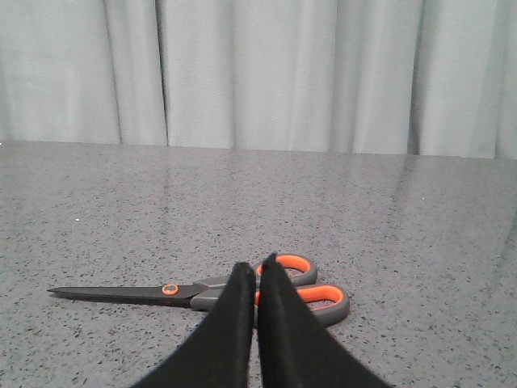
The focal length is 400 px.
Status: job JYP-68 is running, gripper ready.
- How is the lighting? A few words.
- Soft and even
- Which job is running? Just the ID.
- JYP-68
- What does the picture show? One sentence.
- A pair of scissors with grey and orange handles lies on a speckled grey surface in front of a pale curtain, with a dark gripper at the bottom edge.
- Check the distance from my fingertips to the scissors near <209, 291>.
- 16.0 cm
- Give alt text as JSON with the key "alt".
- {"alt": "Scissors with grey and orange handles on a speckled grey surface, with a pale curtain behind"}
